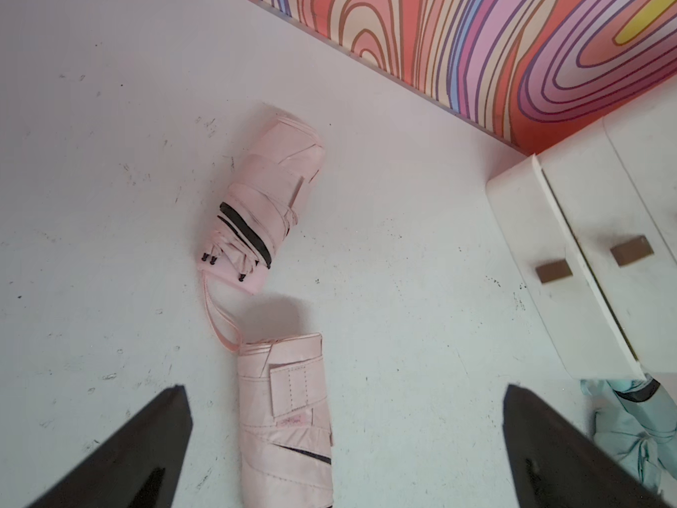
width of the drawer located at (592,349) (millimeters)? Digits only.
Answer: 77
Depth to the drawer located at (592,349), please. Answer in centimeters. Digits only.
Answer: 40.4
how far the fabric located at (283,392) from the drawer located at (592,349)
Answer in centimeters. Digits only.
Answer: 38.4
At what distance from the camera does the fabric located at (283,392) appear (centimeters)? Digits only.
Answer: 23.2
